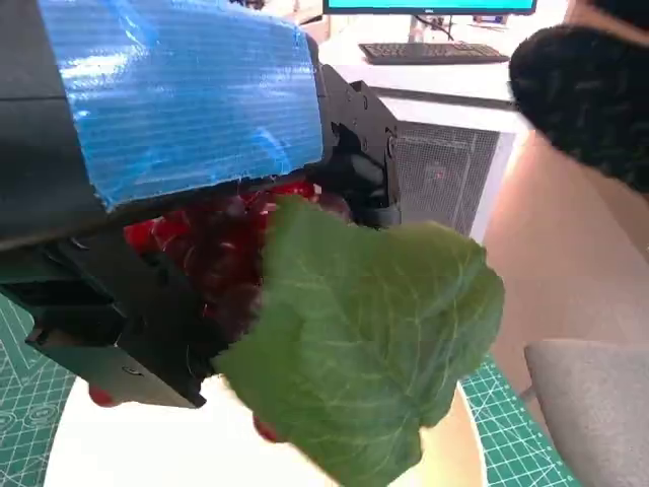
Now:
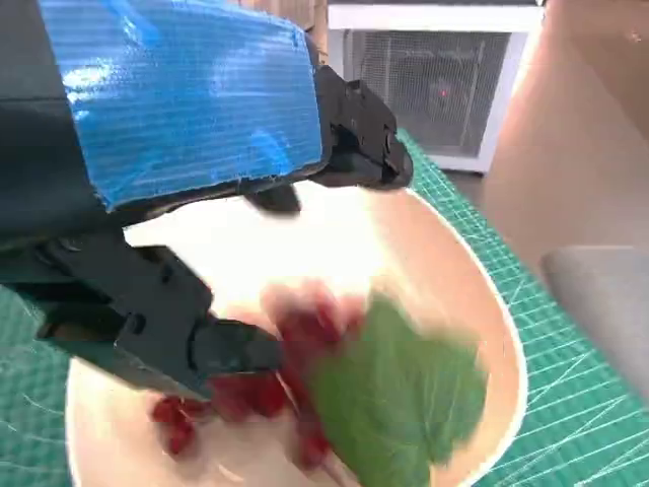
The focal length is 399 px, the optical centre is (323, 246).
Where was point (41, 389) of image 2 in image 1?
[17, 452]
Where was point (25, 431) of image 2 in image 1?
out of view
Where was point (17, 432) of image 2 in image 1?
out of view
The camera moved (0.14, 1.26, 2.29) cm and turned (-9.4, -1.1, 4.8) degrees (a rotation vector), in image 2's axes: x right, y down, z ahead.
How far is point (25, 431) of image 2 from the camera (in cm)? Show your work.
Same point in image 1: out of view, so can't triangulate
Depth: about 23.7 cm
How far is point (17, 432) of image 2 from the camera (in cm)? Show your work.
Same point in image 1: out of view, so can't triangulate
Depth: about 23.7 cm
